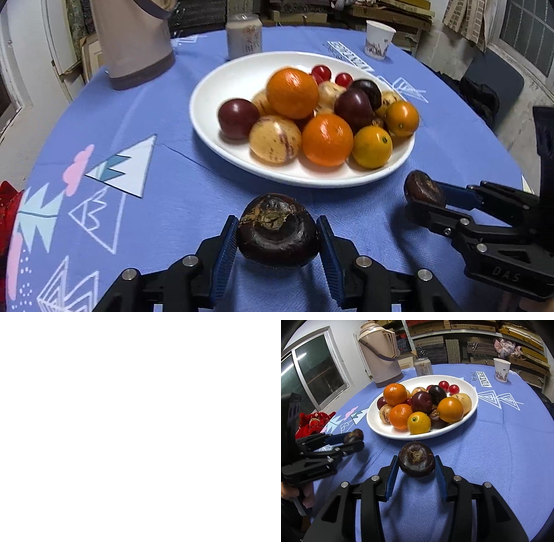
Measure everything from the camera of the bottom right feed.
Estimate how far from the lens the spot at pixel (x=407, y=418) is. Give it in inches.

6.7 in

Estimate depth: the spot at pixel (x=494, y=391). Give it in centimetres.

22.6 cm

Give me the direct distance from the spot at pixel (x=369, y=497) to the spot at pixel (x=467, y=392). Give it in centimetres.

25.7 cm

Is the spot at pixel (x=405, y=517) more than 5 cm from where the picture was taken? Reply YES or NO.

YES

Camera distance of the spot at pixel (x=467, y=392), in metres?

0.211 m

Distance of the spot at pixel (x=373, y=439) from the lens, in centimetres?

21.5 cm

